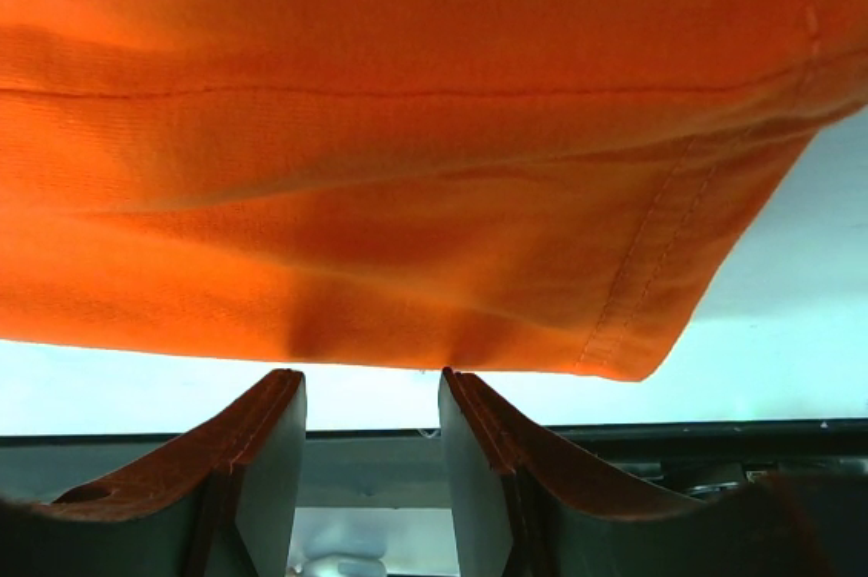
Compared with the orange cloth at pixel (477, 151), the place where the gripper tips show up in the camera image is lower.
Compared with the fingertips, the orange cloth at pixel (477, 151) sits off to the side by 15 mm to the right.
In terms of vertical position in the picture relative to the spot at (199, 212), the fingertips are further down.
